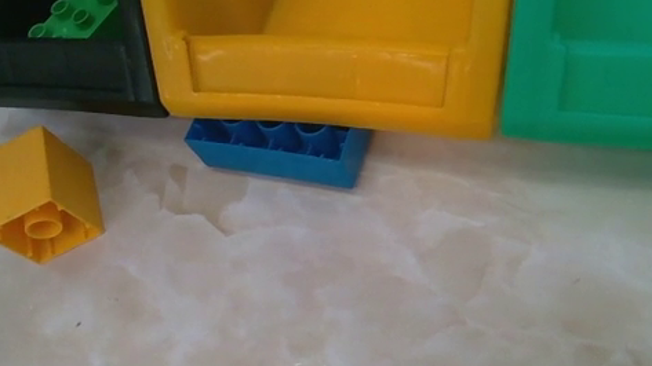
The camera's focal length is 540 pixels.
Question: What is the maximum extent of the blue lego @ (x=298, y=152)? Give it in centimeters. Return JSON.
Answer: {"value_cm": 6.6}

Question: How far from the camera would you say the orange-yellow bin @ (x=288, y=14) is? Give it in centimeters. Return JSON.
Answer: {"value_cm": 24.3}

